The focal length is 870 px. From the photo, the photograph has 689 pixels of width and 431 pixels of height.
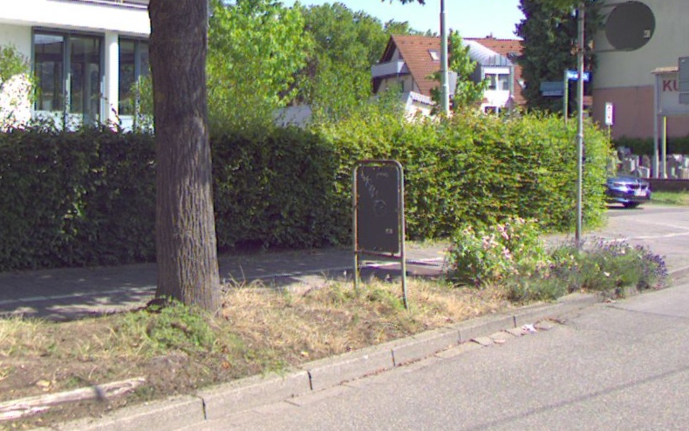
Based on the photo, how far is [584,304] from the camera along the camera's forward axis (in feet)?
31.4

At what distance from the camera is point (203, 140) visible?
10.9m

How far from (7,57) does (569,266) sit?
1016 centimetres

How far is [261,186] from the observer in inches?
456

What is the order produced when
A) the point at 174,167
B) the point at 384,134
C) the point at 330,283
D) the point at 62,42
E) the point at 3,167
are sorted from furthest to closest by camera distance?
the point at 62,42 → the point at 384,134 → the point at 174,167 → the point at 330,283 → the point at 3,167

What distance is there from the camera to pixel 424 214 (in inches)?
561

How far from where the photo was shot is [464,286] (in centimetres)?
938

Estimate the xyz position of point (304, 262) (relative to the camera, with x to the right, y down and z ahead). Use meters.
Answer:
(-0.51, 0.55, 11.01)

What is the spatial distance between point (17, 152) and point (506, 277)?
5.13 m

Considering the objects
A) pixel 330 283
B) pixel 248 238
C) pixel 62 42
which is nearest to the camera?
pixel 330 283

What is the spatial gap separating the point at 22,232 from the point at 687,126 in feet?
156

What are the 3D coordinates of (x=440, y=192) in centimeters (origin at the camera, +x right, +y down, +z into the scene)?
(144, -37, 1431)

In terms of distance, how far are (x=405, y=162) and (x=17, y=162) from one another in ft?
21.3

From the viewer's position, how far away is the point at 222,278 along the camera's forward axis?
9520mm

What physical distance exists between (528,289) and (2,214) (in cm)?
540

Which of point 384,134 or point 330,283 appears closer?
point 330,283

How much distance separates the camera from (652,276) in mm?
10932

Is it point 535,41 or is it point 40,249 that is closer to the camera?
point 40,249

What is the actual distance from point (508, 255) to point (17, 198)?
216 inches

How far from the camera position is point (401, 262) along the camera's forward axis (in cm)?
1162

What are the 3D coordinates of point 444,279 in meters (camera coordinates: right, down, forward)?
(1.01, 0.64, 9.85)

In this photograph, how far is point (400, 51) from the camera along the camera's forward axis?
79.5 meters

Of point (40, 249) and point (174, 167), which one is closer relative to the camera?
point (40, 249)
